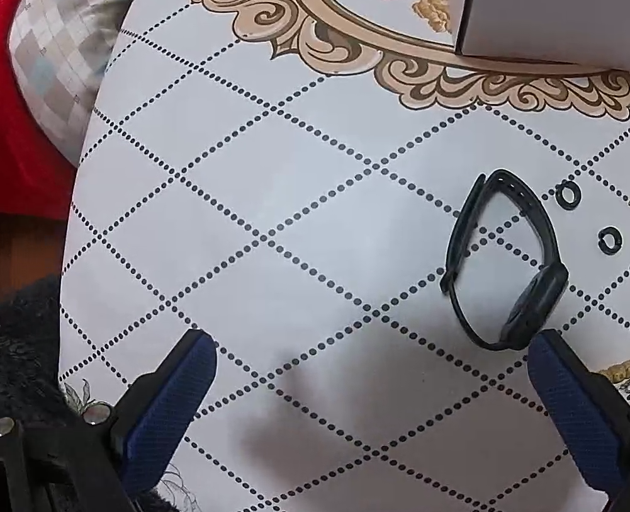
I want to know how far the spot at <95, 278> is from the camera. (Unit: mm) Leave out the unit. 197
I want to know how far the spot at <133, 64> is from the camera. (Unit: mm) Leave out the unit. 209
I want to know how far the spot at <372, 109> is from the camera. (Unit: mm) Leave out the unit. 175
